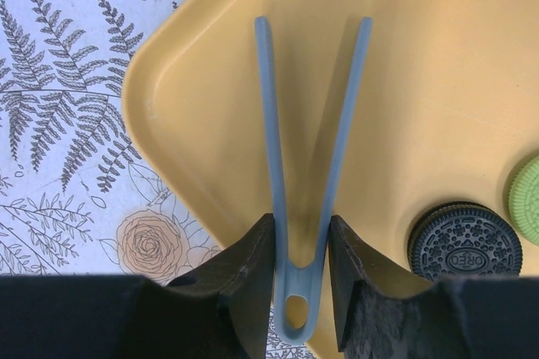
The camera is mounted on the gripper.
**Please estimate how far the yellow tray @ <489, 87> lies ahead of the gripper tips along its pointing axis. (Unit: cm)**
Roughly 3.7 centimetres.

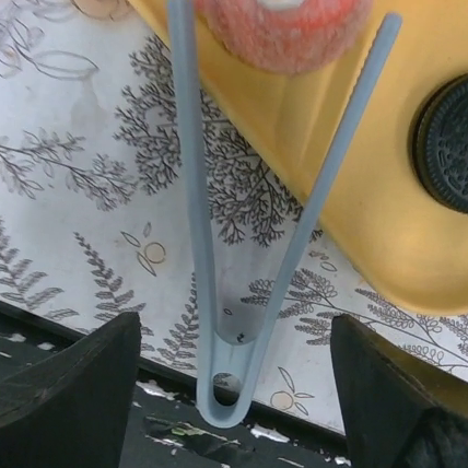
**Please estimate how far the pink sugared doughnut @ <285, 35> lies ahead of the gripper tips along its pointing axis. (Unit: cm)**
Roughly 4.7 centimetres.

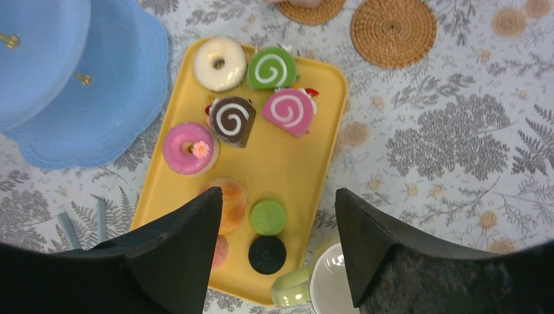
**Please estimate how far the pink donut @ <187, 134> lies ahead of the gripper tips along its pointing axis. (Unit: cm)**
Roughly 16.1 centimetres.

